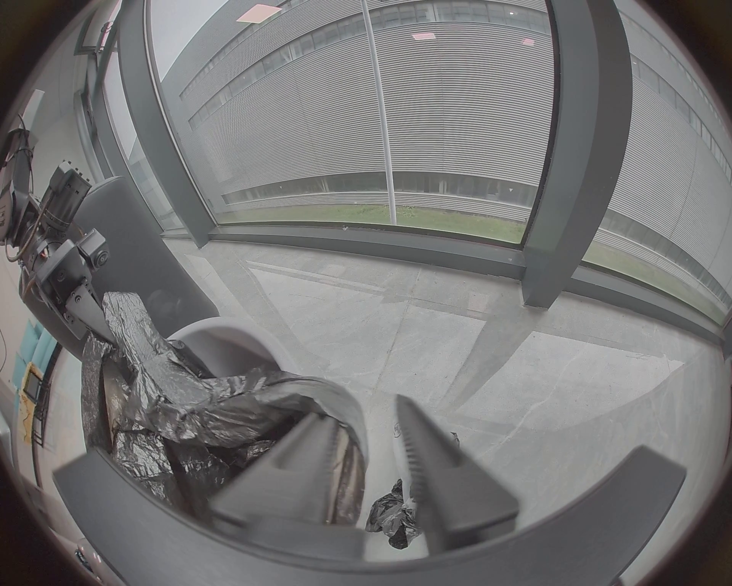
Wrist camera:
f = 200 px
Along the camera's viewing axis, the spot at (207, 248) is 86.5 cm out.
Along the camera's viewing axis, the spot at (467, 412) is 26.3 cm out.
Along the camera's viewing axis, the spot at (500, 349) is 31.8 cm out.
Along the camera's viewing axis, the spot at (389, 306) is 43.4 cm out.
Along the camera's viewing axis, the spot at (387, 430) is 27.1 cm out.
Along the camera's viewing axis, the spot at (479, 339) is 34.1 cm out.
